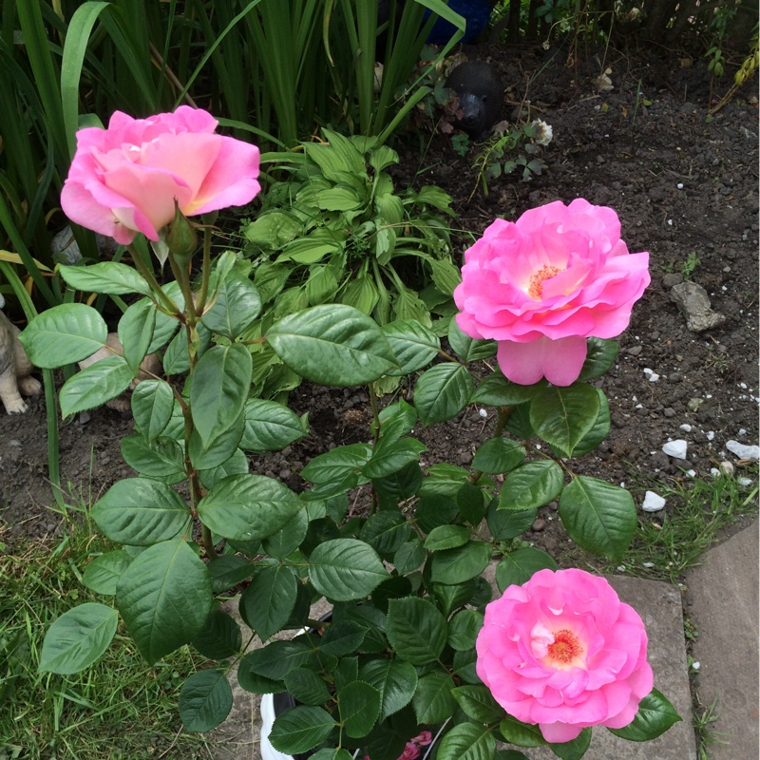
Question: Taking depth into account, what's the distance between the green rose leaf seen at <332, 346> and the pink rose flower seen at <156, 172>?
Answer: ~14.0 cm

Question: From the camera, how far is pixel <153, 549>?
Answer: ~67.3 cm

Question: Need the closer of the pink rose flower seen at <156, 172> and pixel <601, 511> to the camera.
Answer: the pink rose flower seen at <156, 172>

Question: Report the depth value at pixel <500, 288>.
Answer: ~64.2 cm

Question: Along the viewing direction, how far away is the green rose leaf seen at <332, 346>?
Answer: ~64.8 cm

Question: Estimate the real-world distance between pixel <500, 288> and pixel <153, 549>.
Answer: ~25.9 cm

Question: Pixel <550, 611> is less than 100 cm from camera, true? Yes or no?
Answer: yes

